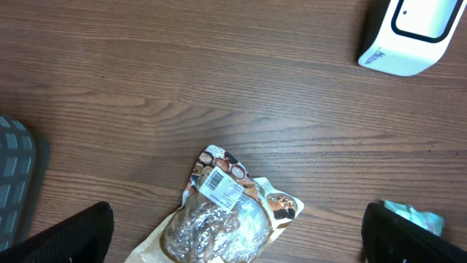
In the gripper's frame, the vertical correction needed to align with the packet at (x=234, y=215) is 16 cm down.
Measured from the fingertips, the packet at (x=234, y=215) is 22 cm away.
